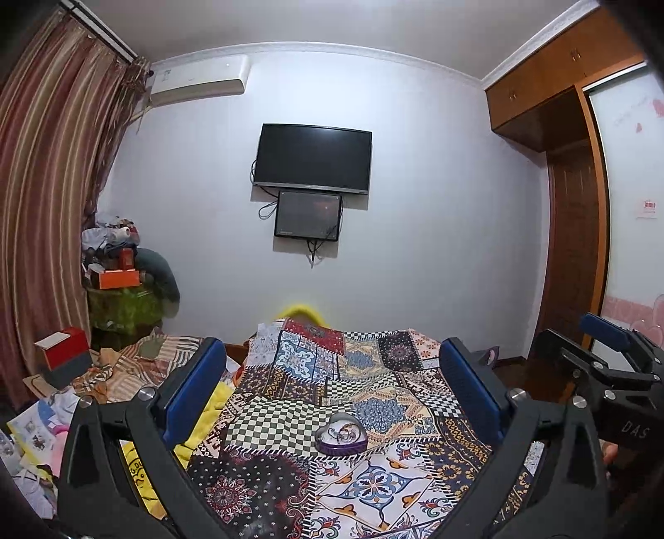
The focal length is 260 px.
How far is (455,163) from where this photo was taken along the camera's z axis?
1.61m

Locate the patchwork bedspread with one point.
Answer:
(374, 489)

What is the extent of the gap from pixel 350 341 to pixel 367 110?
1.51 metres

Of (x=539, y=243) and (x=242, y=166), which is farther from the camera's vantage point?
(x=539, y=243)

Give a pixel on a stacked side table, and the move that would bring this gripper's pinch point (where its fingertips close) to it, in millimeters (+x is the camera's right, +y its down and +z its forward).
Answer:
[120,290], offset (-1227, 103, 966)

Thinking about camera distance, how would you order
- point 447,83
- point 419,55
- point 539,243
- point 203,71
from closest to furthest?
point 203,71 → point 419,55 → point 447,83 → point 539,243

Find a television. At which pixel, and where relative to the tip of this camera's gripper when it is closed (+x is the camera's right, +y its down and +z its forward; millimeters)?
[313,160], offset (-117, -700, 1358)

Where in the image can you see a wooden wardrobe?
(581,232)

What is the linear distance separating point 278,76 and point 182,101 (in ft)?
2.59

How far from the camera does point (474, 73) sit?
57.07 inches

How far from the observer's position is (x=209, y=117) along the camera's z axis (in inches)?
57.76

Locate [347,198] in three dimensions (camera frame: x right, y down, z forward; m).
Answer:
(0.092, -0.440, 1.593)

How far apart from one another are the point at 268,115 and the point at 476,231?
1.71 m

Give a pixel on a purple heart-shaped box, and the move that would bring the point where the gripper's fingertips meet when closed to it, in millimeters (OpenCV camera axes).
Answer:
[341,435], offset (17, 288, 280)

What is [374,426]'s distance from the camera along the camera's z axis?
456 millimetres

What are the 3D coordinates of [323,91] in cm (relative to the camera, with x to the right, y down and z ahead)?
(-6.3, -125.4, 150.3)

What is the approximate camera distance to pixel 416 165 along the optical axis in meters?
1.60

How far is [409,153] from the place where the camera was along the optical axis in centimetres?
158.6

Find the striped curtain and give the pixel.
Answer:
(46,207)

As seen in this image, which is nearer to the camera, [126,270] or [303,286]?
[126,270]

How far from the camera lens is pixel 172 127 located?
144.8 cm

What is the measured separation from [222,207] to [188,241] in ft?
1.12

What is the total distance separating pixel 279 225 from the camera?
1514 millimetres
